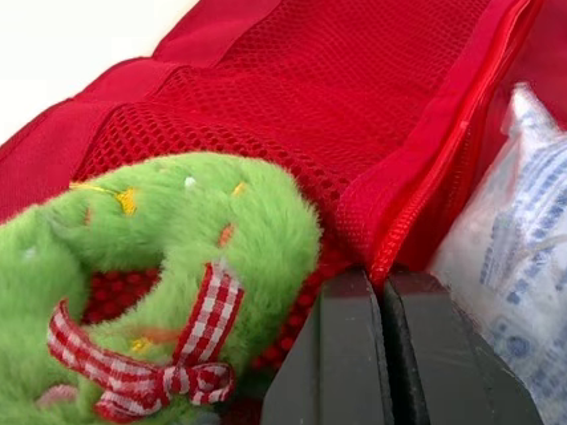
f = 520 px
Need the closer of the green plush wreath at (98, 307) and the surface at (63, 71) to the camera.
The green plush wreath at (98, 307).
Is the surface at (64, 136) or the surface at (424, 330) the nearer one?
The surface at (424, 330).
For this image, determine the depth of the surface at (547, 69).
20.3 cm.
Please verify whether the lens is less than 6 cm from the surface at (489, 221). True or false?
False.
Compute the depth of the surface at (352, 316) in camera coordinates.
7.0 cm.
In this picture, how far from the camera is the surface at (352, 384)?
6.0 cm.
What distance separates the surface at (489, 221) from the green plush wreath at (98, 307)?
7.9 cm.
